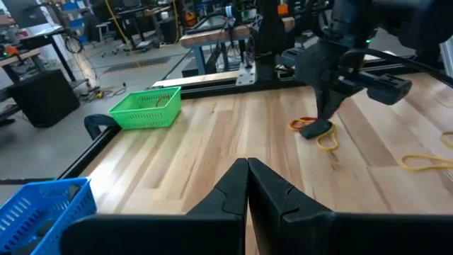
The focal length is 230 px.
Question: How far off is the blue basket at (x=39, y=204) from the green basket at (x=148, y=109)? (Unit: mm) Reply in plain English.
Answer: The real-world distance between the green basket at (x=148, y=109) and the blue basket at (x=39, y=204) is approximately 250 mm.

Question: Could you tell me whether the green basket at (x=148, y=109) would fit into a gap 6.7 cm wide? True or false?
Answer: False

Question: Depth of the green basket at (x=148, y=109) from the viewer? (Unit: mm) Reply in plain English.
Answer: Looking through the camera, the green basket at (x=148, y=109) is about 503 mm away.

